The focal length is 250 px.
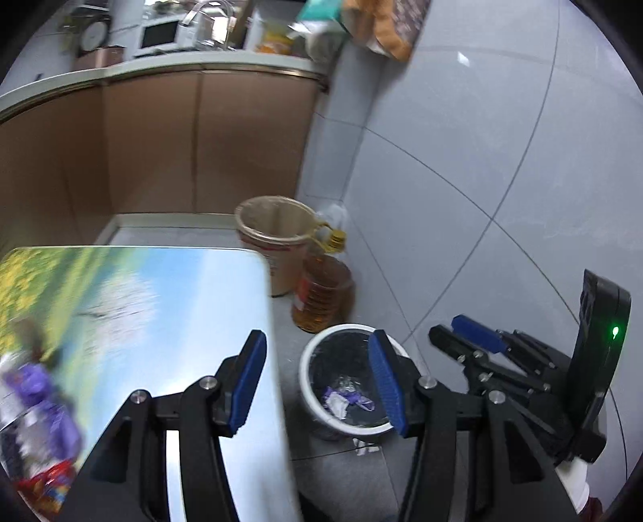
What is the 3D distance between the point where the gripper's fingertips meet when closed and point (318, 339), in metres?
0.37

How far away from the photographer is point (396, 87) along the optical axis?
20.58 inches

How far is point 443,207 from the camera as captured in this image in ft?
1.37

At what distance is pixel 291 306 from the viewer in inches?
34.06

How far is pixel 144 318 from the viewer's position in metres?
0.22

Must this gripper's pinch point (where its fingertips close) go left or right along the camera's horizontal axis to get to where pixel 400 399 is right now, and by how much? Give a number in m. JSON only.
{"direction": "right", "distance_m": 0.028}

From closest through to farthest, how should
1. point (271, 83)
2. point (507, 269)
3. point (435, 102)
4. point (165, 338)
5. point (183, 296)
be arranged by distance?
point (165, 338), point (183, 296), point (507, 269), point (435, 102), point (271, 83)

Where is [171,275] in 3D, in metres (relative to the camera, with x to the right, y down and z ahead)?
(-0.184, 0.007, 0.272)

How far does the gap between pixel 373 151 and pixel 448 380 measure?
64.1 centimetres

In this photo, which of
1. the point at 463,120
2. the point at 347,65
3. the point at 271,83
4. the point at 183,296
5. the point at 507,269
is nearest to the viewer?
the point at 183,296

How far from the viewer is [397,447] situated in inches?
19.18

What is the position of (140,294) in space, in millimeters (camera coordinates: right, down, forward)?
(-212, 30, 238)

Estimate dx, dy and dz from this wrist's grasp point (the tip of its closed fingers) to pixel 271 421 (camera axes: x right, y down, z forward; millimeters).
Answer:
(-41, 98, 53)

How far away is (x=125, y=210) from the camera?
882 millimetres

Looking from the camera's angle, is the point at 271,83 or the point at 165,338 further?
the point at 271,83

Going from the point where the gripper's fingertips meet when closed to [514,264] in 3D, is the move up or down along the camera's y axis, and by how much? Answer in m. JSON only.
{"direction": "up", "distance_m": 0.043}

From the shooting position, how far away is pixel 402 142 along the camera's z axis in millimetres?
531

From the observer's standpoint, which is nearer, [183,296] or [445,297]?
[183,296]

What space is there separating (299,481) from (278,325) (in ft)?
1.63

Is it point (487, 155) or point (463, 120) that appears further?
point (463, 120)

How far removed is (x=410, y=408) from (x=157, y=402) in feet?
0.29

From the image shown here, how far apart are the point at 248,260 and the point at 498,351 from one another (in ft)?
1.01

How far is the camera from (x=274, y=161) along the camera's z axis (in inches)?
36.40

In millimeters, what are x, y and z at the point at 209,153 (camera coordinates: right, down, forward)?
(-431, -464, 834)

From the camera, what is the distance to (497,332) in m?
0.17

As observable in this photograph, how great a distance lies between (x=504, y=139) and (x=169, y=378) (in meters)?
0.53

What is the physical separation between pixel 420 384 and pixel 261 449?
0.17m
